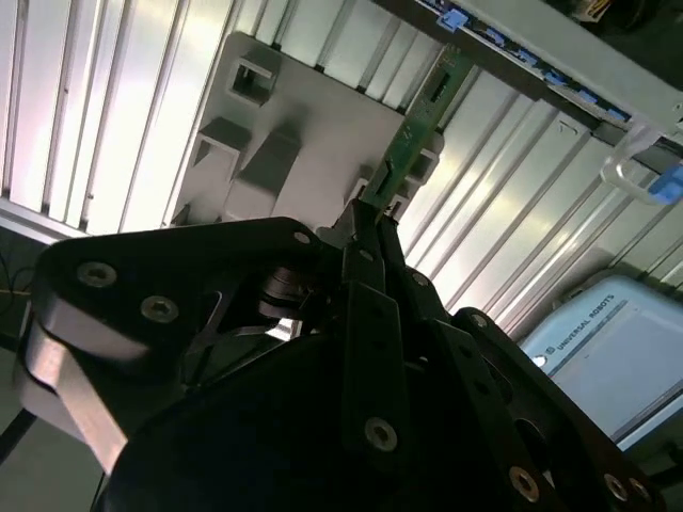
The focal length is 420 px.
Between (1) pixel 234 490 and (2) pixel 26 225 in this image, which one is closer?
(1) pixel 234 490

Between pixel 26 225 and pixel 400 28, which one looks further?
pixel 26 225

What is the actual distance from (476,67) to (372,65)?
0.087 m

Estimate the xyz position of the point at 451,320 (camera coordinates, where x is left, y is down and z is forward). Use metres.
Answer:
(-0.032, 0.019, 0.120)

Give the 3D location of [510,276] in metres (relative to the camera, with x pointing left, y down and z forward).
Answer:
(-0.185, 0.025, 0.457)

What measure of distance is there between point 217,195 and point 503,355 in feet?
1.173

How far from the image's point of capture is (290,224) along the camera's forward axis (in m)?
0.116

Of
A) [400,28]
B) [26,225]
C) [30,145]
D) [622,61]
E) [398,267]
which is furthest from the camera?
[26,225]

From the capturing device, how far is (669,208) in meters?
0.408

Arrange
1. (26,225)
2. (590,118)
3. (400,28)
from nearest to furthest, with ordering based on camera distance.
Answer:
(400,28)
(590,118)
(26,225)

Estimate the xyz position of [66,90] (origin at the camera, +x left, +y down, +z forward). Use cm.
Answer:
(24.8, -14.9, 38.0)

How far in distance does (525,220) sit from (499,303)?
10.5 centimetres

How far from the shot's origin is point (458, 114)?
0.374 metres

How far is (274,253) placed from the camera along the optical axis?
102mm

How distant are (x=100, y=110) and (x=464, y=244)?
0.375 meters

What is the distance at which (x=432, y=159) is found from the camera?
35.1 centimetres

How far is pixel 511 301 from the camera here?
47.3cm

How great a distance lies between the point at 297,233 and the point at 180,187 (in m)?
0.339

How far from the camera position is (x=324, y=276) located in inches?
4.55

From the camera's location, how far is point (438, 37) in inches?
12.97

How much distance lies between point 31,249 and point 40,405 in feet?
5.622

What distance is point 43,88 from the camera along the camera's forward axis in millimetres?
377

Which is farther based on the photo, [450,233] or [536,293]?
[536,293]
